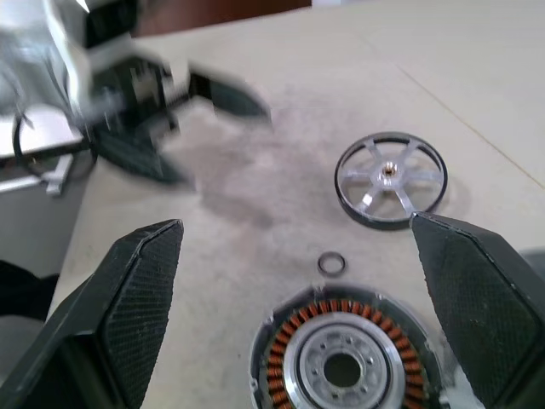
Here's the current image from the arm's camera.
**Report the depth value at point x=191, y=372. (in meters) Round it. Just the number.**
0.19

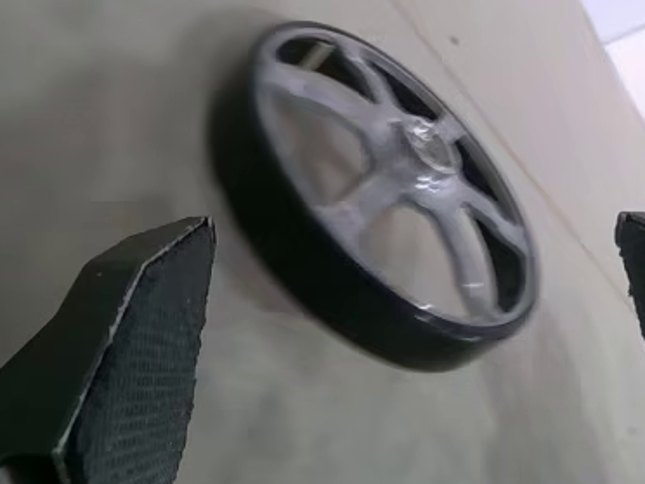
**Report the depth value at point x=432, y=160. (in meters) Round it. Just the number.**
0.17

